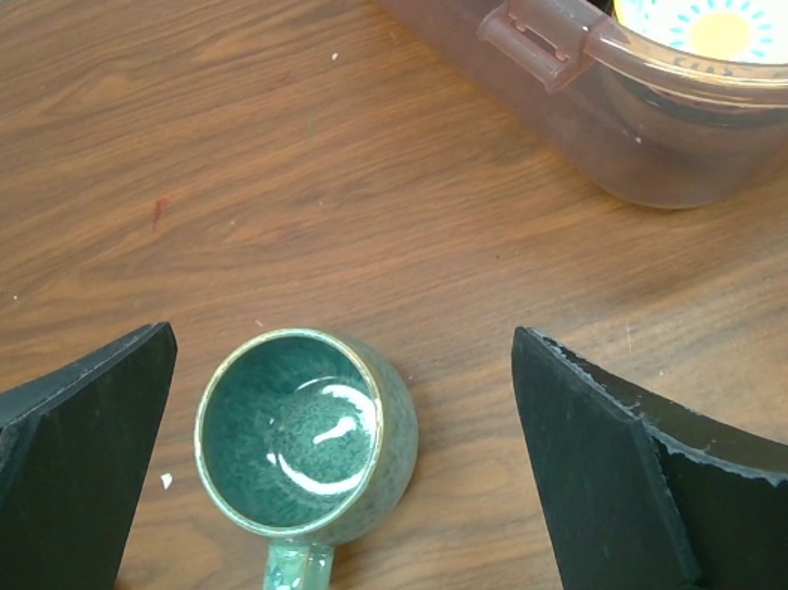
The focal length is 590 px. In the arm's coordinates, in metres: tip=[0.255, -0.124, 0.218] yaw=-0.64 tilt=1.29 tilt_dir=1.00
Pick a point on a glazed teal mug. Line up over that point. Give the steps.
Glazed teal mug: at (305, 432)
Where the gripper would land: (433, 437)
Offset right in the image ~ -0.072 m
Offset up in the image ~ 0.003 m
Image right, in the arm's axes = (cos(yaw), sin(yaw)) = (cos(-0.64), sin(-0.64)) = (0.802, -0.597)
Image up, in the arm's axes = (-sin(yaw), cos(yaw)) = (0.597, 0.802)
Move = offset right * image right + offset up * image up = -0.072 * (0.802, -0.597) + 0.003 * (0.597, 0.802) = (-0.056, 0.045) m
New position = tip + move = (0.255, -0.124) + (-0.056, 0.045) = (0.199, -0.079) m
Length of the move = sqrt((-0.056)**2 + 0.045**2) = 0.072 m
Lined up already (within 0.02 m)? 0.072 >= 0.02, so no
